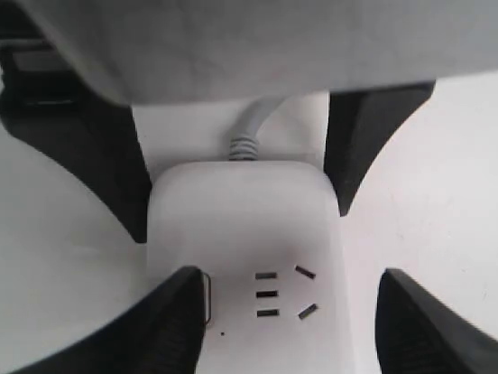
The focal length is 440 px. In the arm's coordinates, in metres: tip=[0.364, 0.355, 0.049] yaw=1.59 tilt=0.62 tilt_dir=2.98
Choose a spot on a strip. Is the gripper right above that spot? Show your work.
Strip: at (270, 235)
Going straight down, the gripper lands at: (276, 320)
Offset right in the picture ≈ -0.003 m
Offset up in the picture ≈ 0.029 m
Picture right, in the arm's axes = (cos(yaw), sin(yaw)) = (cos(1.59), sin(1.59)) = (-0.019, 1.000)
Picture up, in the arm's axes = (-sin(yaw), cos(yaw)) = (-1.000, -0.019)
Move = offset right · picture right + offset up · picture up = -0.003 · (-0.019, 1.000) + 0.029 · (-1.000, -0.019) = (-0.029, -0.004) m
Target = tip + move = (0.364, 0.355) + (-0.029, -0.004) = (0.335, 0.351) m
Length of the move = √((-0.029)² + (-0.004)²) = 0.029 m
Lined up (within 0.02 m)? 0.029 ≥ 0.02, so no
